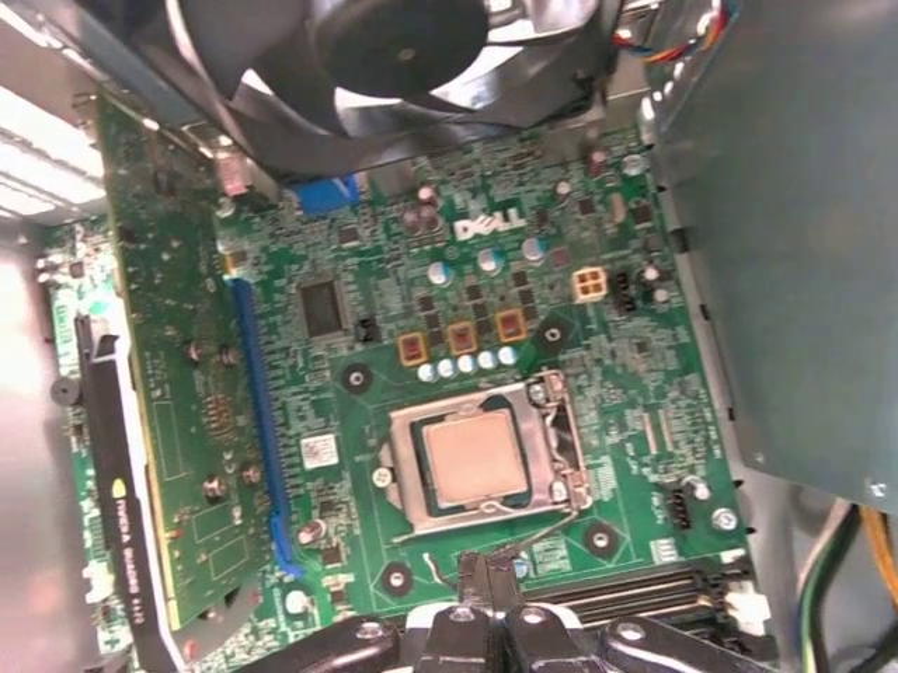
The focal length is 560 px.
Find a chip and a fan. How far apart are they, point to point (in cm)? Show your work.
Chip: at (323, 304), depth ~ 21.4 cm
Fan: at (540, 52), depth ~ 14.2 cm
Gap across the image ~ 9.3 cm
Depth gap = 21.4 - 14.2 = 7.2 cm
Distance = sqrt(gap across the image**2 + depth gap**2) = sqrt(9.3**2 + 7.2**2) = 11.8 cm
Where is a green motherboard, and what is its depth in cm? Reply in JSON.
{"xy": [484, 372], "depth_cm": 20.6}
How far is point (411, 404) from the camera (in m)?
0.209
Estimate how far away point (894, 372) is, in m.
0.115
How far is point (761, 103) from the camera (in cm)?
14.1
